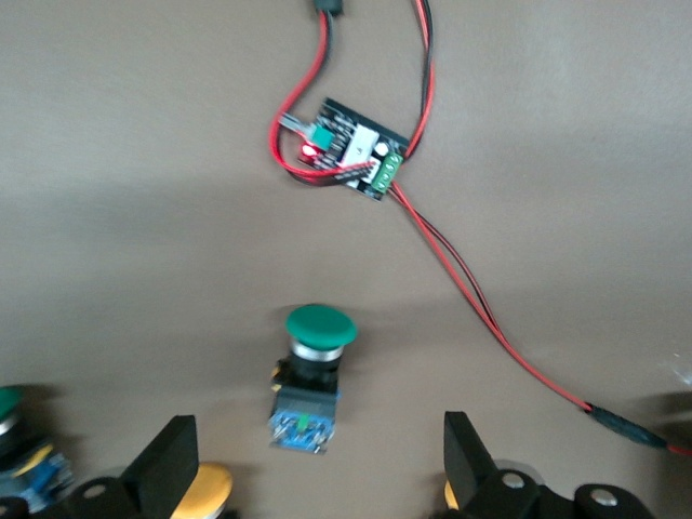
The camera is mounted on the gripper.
Operator: Can you tell if the point at [287, 145] is more than 0.3 metres away from the camera?
Robot: no
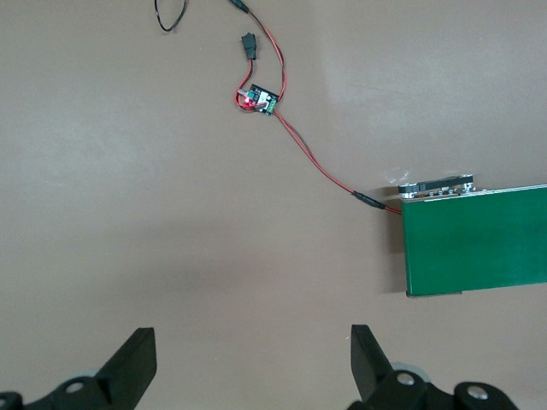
Operator: Can you tell if the point at [108, 372] is more than 0.17 metres away from the camera?
Robot: no
